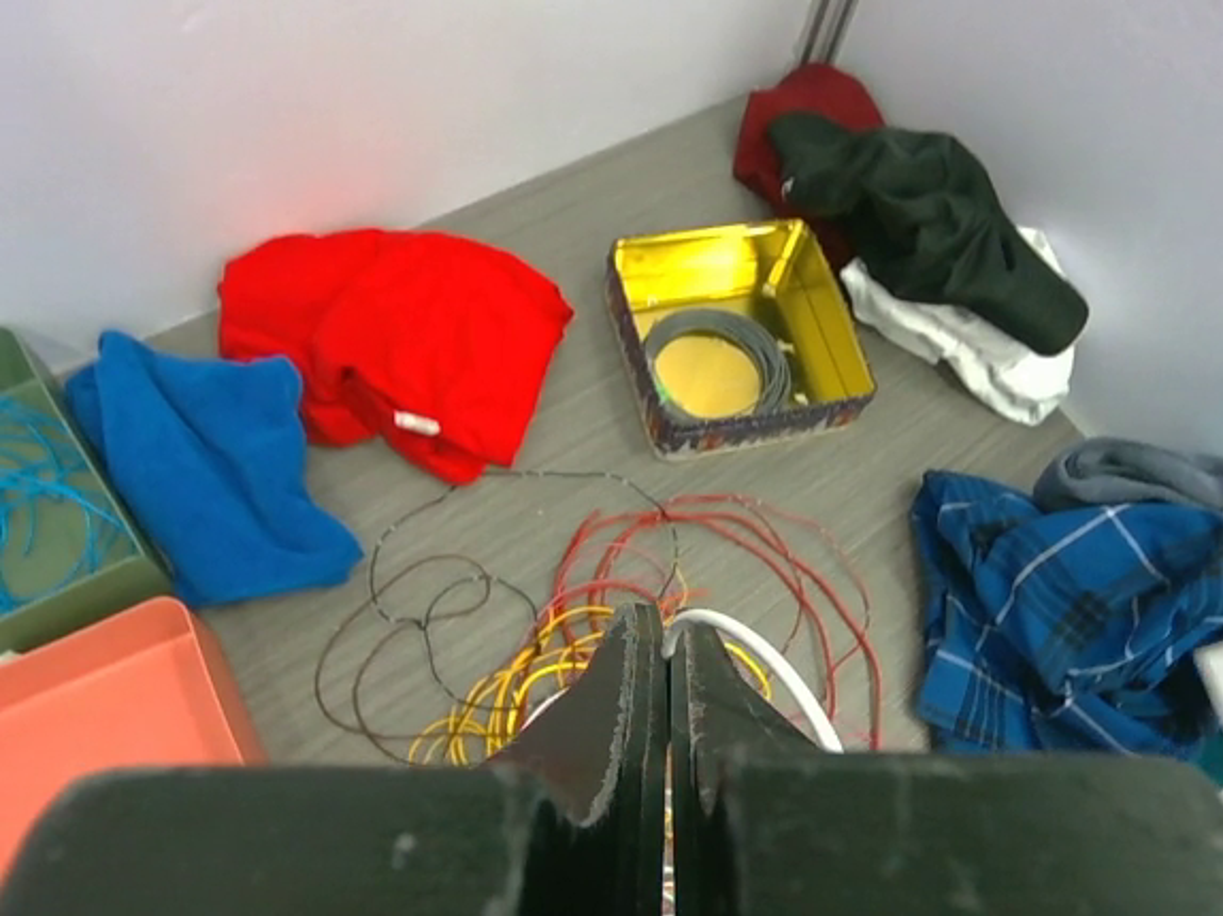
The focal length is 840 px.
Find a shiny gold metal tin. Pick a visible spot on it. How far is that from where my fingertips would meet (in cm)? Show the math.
Where the fingertips would meet: pixel (664, 618), depth: about 14.9 cm
Shiny gold metal tin: pixel (763, 271), depth: about 70.9 cm
Forward = object depth - fingertip depth = 70.9 - 14.9 = 56.0 cm
Right of the fingertips: about 7.1 cm
Down from the fingertips: about -22.5 cm
Straight-line distance = sqrt(forward^2 + right^2 + down^2) = sqrt(56.0^2 + 7.1^2 + (-22.5)^2) = 60.8 cm
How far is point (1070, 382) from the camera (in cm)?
75.2
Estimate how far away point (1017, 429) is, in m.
0.696
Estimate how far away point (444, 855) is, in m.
0.032
